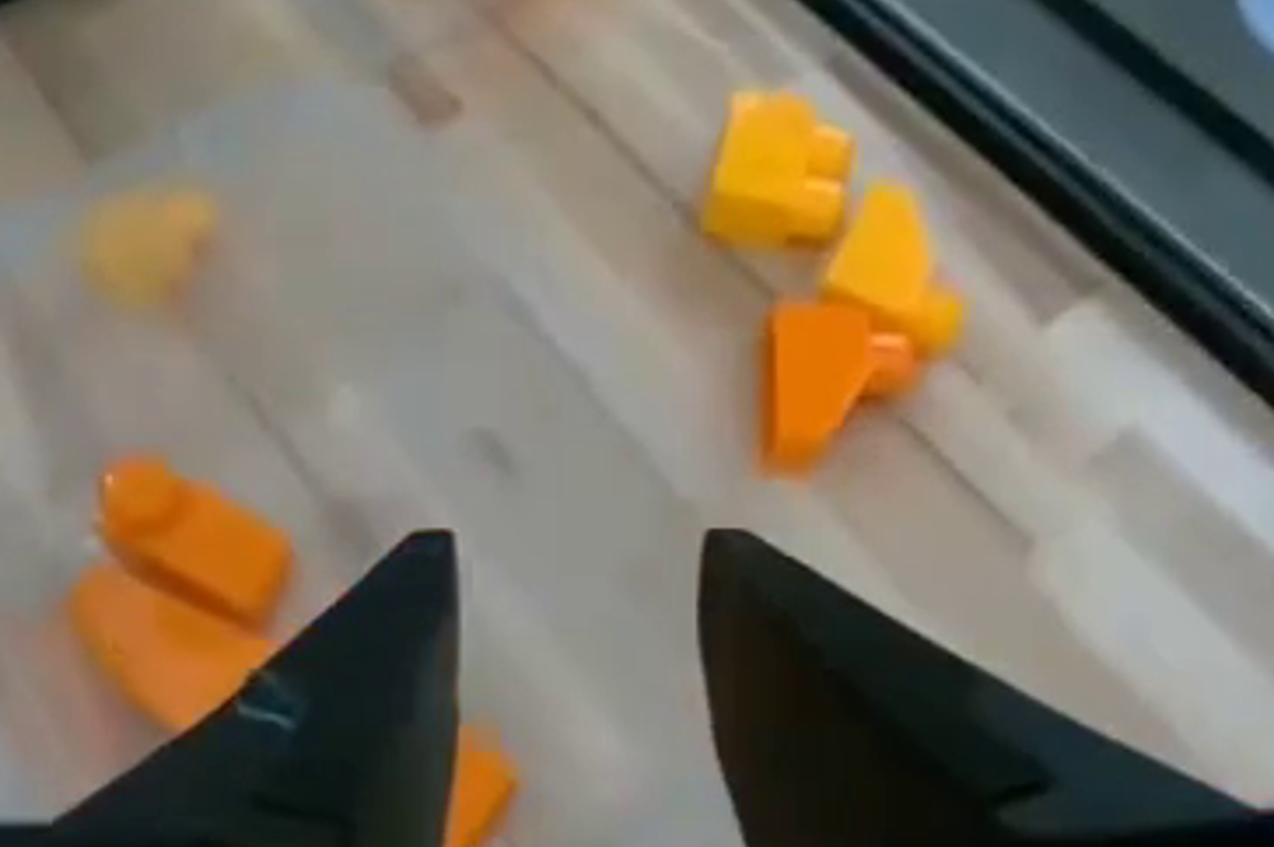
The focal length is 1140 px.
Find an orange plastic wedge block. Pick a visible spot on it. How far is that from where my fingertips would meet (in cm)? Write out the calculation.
Where the fingertips would meet: pixel (607, 588), depth ≈ 10.9 cm
Orange plastic wedge block: pixel (176, 659), depth ≈ 38.7 cm
Ahead = object depth - fingertip depth = 38.7 - 10.9 = 27.8 cm
Right of the fingertips ≈ -12.0 cm
Down from the fingertips ≈ 7.2 cm
Straight-line distance = √(ahead² + right² + down²) = √(27.8² + (-12.0)² + 7.2²) = 31.1 cm
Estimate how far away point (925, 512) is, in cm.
45.0
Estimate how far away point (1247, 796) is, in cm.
39.6
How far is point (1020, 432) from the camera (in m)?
0.467
